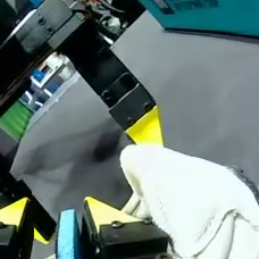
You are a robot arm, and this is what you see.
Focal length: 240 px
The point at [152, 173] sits 93mm from the camera.
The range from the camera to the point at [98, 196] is 301mm.
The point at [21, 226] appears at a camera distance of 85mm.
